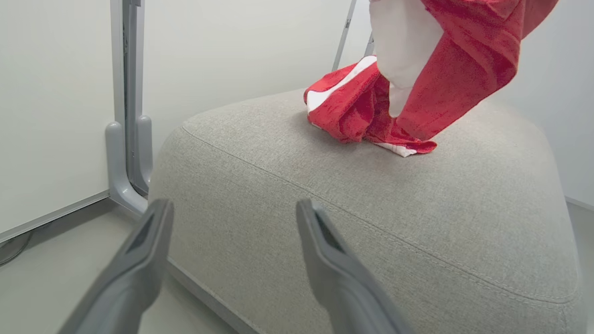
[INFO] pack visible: N.
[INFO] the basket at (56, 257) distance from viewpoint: Not in frame.
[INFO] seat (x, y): (419, 221)
